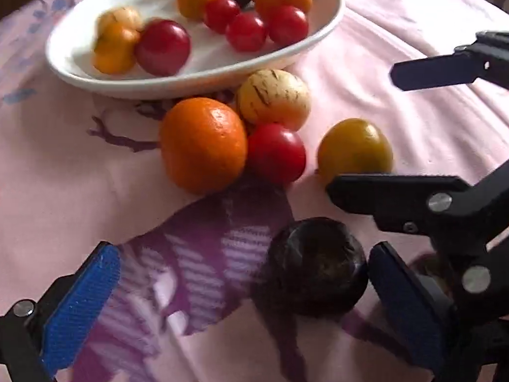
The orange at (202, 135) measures 3.9 cm across.
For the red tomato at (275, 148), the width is 3.0 cm.
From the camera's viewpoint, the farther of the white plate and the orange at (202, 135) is the white plate.
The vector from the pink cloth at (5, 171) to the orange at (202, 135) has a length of 16.0 cm.
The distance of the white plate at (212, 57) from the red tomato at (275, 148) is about 10.7 cm.
